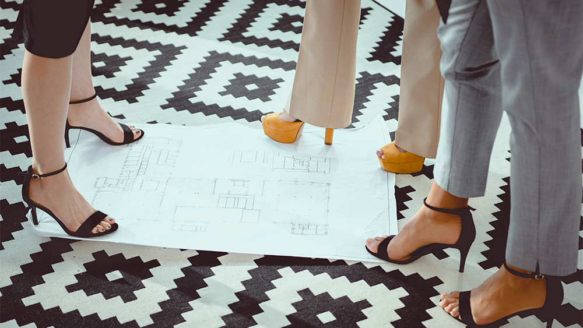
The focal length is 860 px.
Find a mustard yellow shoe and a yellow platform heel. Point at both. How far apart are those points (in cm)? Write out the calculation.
Mustard yellow shoe: at (400, 160), depth ~ 212.7 cm
Yellow platform heel: at (288, 129), depth ~ 222.9 cm
Offset in the image plane ~ 28.8 cm
Depth offset = 222.9 - 212.7 = 10.2 cm
Straight-line distance = sqrt(offset in the image plane**2 + depth offset**2) = sqrt(28.8**2 + 10.2**2) = 30.6 cm
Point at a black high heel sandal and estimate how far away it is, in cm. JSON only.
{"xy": [427, 248], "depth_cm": 183.3}
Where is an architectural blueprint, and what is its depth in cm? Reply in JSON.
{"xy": [239, 191], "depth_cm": 205.9}
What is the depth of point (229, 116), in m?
2.391
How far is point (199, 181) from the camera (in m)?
2.089
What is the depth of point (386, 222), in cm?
198.1
